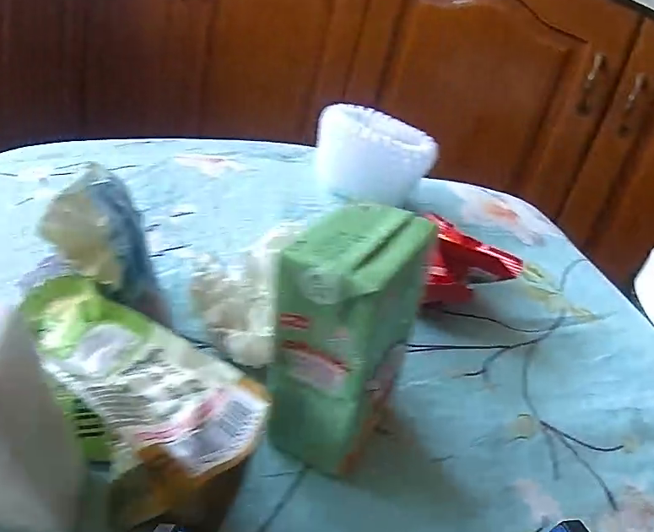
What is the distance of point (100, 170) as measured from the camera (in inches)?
8.37

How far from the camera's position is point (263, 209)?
32.6cm

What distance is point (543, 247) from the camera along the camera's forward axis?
1.171 feet

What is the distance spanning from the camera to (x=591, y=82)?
0.716 meters

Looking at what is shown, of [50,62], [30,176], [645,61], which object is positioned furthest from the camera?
[50,62]

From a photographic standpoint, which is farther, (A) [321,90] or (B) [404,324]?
(A) [321,90]

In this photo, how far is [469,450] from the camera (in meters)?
0.191

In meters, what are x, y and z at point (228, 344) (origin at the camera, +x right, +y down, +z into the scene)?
(-0.039, 0.030, 0.202)

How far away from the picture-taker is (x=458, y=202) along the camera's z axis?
1.274 feet

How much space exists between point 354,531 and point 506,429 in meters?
0.085

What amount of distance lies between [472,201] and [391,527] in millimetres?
291

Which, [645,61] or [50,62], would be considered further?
[50,62]

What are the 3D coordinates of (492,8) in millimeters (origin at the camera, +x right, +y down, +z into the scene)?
(254, -438, 759)

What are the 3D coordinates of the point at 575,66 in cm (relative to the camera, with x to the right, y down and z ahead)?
(37.6, -33.7, 72.0)

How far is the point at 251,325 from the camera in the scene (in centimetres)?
19.4

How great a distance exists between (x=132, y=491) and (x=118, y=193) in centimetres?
12.1

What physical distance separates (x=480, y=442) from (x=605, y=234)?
737 mm

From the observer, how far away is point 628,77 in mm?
676

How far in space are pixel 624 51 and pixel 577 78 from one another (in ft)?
0.308

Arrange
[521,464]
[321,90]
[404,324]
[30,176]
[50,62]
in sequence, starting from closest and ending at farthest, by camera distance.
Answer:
[404,324], [521,464], [30,176], [321,90], [50,62]

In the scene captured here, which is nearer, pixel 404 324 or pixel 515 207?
pixel 404 324

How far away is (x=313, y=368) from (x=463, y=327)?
0.426 ft

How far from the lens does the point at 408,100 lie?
913 millimetres
